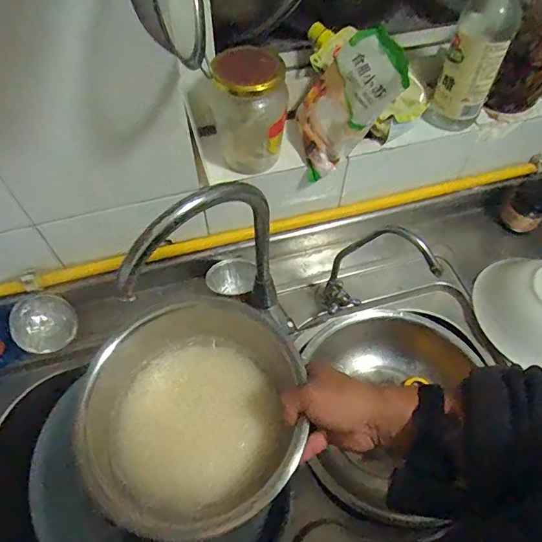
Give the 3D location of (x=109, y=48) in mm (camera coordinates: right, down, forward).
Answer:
(-144, -198, 394)

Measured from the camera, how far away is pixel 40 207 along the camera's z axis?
50.9 centimetres

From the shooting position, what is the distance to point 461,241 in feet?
2.390

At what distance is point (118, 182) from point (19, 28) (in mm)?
188

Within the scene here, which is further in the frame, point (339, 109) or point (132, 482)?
point (339, 109)

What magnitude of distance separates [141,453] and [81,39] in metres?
0.405

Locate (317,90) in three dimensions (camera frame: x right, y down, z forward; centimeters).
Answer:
(6.0, -23.5, 57.6)

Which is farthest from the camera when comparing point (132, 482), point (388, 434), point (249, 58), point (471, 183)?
point (471, 183)

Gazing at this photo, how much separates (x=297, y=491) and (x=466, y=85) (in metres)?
0.543

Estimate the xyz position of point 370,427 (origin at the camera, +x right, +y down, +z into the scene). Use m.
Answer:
(0.091, 0.144, 0.404)

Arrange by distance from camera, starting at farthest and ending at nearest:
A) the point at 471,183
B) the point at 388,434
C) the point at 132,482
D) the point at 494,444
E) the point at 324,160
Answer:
the point at 471,183
the point at 324,160
the point at 132,482
the point at 388,434
the point at 494,444

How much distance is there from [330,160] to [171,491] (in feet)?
1.395

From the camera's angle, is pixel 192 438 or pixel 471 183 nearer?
pixel 192 438

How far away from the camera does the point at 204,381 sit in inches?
20.26

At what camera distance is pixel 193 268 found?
25.60 inches

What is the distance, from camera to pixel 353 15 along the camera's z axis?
690 mm

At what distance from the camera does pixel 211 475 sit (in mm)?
464

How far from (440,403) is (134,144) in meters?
0.405

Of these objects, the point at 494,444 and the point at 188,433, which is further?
the point at 188,433

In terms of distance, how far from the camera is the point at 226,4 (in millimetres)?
580

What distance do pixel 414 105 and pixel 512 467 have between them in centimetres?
47.3

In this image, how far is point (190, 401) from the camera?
0.505m

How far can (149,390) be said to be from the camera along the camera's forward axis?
1.658ft
